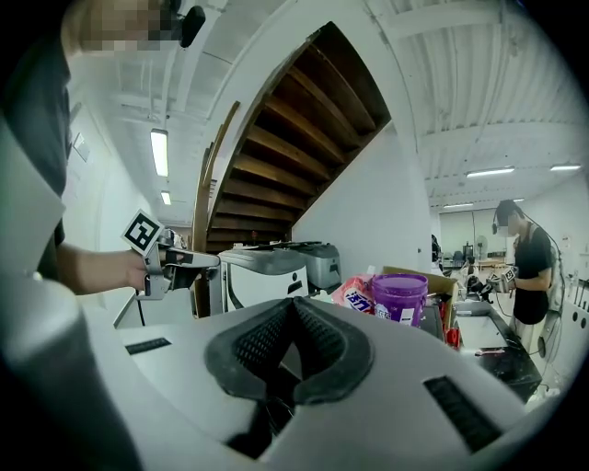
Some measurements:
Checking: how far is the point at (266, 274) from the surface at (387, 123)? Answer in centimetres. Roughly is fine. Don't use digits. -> one hundred ninety-seven centimetres
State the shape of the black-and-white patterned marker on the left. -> Square
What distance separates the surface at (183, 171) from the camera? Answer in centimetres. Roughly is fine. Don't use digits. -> two hundred nineteen centimetres
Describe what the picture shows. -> A fisheye view past a gripper's black textured fingers shows a white room with a wooden staircase, a purple tub among other items, a person close by on the left and another standing at a table on the right.
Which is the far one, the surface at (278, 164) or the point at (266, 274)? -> the surface at (278, 164)
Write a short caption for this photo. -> Gripper's view of a workshop with wooden stairs
